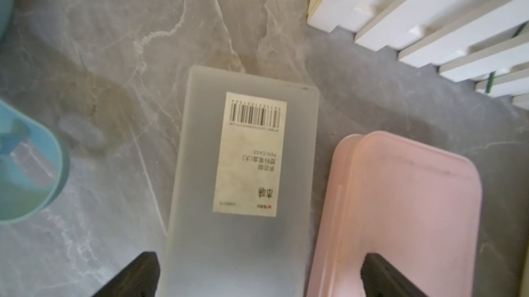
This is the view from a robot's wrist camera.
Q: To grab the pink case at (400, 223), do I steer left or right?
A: right
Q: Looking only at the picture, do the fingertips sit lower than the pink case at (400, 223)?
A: yes
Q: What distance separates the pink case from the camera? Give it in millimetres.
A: 121 mm
